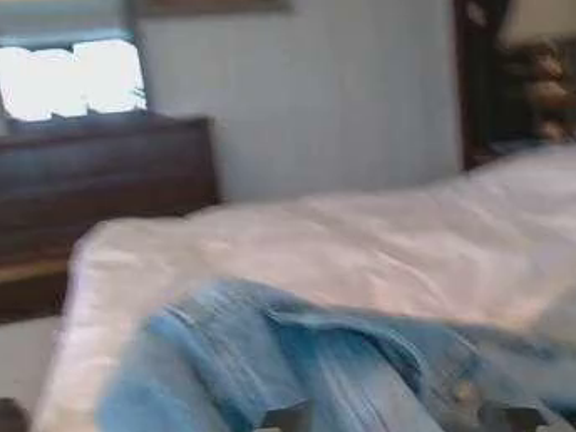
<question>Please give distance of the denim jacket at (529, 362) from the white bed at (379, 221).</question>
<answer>87.2 centimeters</answer>
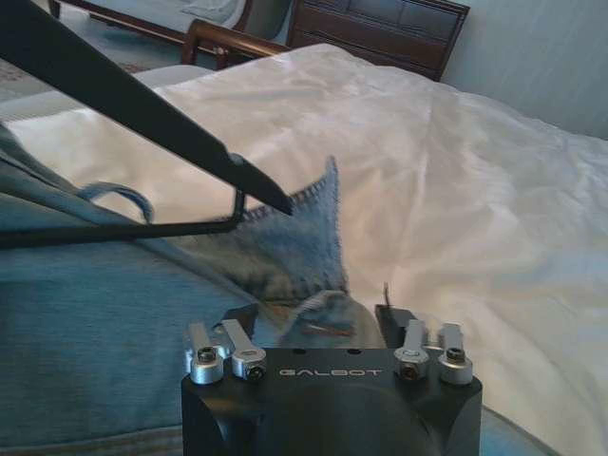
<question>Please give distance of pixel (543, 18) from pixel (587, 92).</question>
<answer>62.7 centimeters</answer>
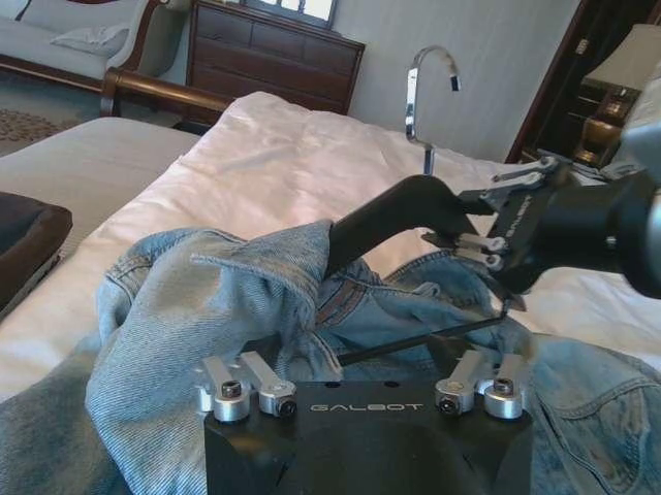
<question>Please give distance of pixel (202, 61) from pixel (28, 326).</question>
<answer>282.4 centimeters</answer>
